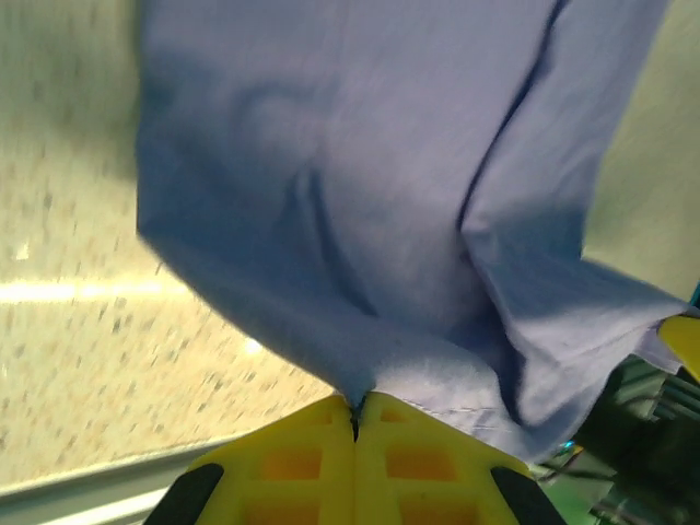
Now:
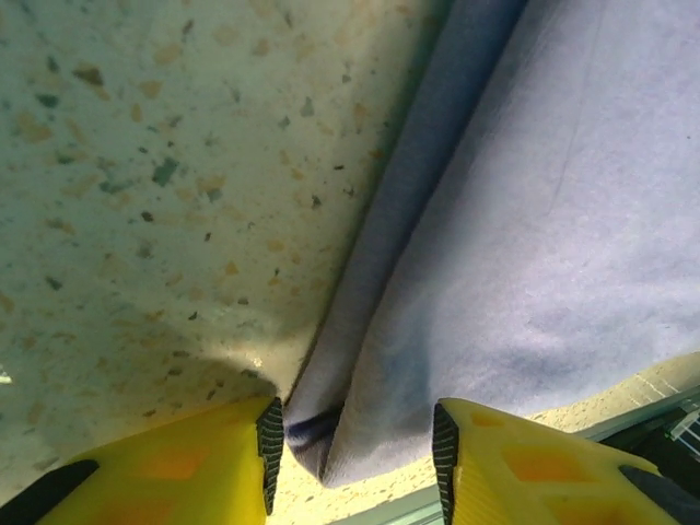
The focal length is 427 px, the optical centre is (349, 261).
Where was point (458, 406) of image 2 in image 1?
on the gripper
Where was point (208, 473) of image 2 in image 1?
on the gripper
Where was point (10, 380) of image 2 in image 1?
out of view
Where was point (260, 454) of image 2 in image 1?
on the gripper
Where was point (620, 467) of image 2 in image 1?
on the gripper
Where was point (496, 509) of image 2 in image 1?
on the gripper
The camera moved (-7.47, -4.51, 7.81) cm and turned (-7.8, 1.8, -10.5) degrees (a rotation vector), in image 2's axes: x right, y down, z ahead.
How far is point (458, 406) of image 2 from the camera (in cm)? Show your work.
Match in image 1: it moves with the camera, so can't triangulate
Estimated depth ~ 8.3 cm
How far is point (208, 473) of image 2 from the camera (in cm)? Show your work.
Match in image 1: it moves with the camera, so can't triangulate
Estimated depth ~ 6.1 cm
